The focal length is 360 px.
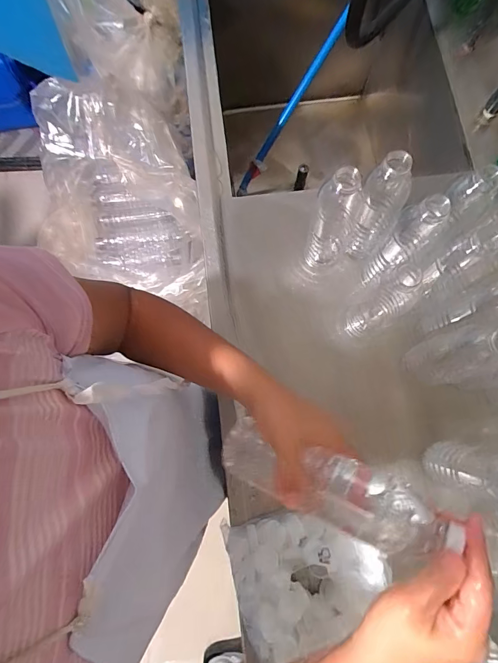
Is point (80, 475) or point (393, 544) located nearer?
point (80, 475)

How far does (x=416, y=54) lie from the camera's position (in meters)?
0.914

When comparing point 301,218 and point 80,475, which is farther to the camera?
point 301,218

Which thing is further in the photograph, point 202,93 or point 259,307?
point 202,93

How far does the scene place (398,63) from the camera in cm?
97.0

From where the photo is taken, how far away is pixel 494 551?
525 mm

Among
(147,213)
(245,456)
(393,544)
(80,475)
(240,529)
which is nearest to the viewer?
(80,475)

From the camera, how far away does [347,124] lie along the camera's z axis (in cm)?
113.6

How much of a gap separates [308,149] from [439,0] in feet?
1.616

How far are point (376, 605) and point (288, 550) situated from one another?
228 millimetres

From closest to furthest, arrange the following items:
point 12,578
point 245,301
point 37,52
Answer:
point 12,578 < point 245,301 < point 37,52

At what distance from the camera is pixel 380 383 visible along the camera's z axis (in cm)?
60.7

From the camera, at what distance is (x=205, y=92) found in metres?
0.694

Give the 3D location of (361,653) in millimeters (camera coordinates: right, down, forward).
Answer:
(84, 241, 266)

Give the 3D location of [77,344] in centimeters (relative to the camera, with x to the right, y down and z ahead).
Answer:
(-14.8, 1.1, 30.9)

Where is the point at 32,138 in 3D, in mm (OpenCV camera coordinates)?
(-1071, -960, 1771)

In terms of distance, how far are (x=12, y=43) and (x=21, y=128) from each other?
2.203 feet

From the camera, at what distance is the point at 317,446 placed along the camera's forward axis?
1.078 feet

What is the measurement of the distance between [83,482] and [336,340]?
0.450 meters

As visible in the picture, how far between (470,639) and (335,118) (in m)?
1.253

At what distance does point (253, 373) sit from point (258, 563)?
280mm

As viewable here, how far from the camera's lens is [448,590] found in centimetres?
24.9

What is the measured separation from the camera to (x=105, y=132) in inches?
32.32
